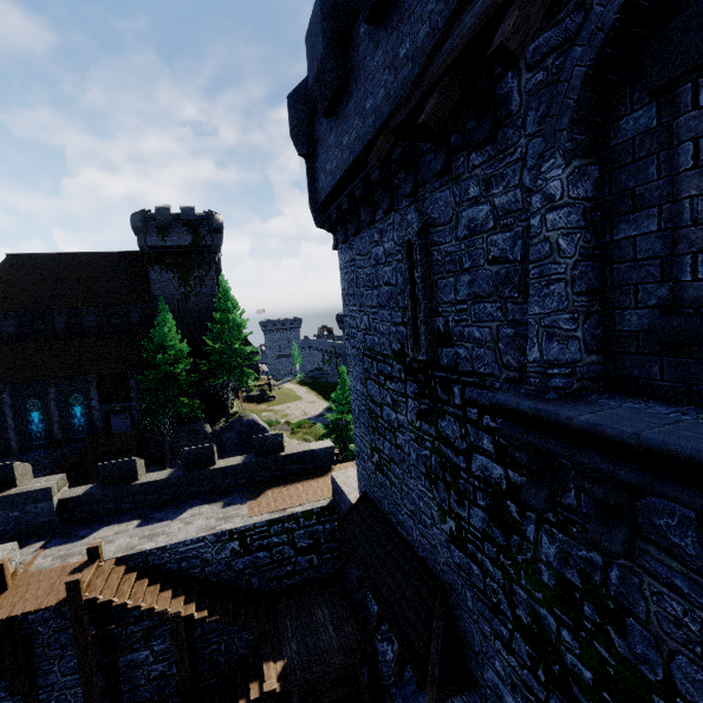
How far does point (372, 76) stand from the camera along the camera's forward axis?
6808 millimetres

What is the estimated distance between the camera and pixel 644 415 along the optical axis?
3148 millimetres

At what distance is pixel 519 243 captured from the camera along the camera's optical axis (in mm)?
4448

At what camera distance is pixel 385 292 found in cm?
829

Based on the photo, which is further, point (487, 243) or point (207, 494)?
point (207, 494)

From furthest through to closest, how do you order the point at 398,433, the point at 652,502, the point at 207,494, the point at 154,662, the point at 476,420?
the point at 207,494 → the point at 154,662 → the point at 398,433 → the point at 476,420 → the point at 652,502

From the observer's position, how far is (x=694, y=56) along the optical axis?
2.90 metres

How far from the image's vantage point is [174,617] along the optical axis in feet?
37.1

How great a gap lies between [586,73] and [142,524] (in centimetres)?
1732

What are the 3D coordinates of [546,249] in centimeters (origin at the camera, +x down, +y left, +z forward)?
(-105, -202, 385)

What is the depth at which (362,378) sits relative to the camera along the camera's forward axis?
10443mm

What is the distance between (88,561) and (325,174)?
1367 centimetres

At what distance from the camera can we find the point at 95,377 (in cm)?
3310

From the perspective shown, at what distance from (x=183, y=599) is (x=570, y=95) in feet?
49.1

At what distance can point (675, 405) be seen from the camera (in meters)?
3.33

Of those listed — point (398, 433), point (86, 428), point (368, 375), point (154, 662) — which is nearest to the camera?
point (398, 433)

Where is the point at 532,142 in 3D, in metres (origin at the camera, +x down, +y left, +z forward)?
(-2.31, -2.00, 4.10)

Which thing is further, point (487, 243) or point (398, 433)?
point (398, 433)

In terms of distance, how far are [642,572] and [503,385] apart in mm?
2300

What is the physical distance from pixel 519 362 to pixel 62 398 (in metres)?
38.9

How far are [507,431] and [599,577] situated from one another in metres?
1.69

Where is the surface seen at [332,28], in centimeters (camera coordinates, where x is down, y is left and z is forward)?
(-667, 37, 774)

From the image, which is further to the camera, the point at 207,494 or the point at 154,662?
the point at 207,494
